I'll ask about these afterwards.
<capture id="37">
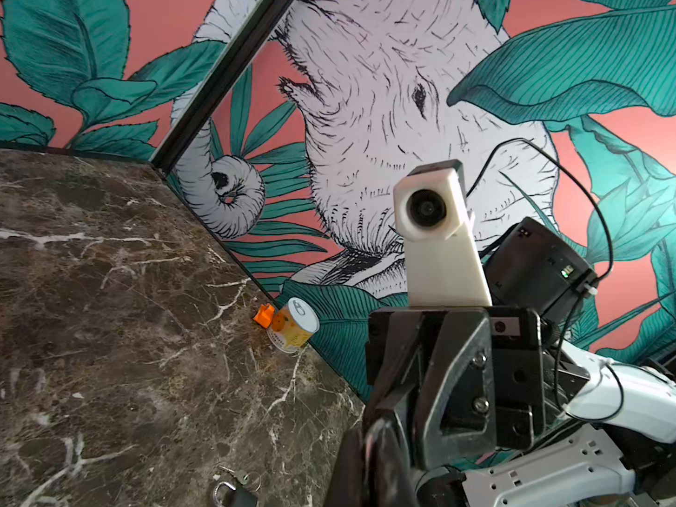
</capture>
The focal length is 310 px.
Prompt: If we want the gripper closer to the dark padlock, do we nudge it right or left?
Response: left

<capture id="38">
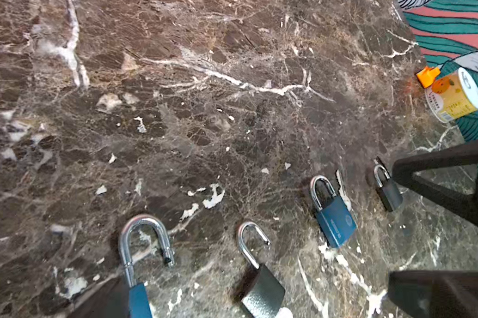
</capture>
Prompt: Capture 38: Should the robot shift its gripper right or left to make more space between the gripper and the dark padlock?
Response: left

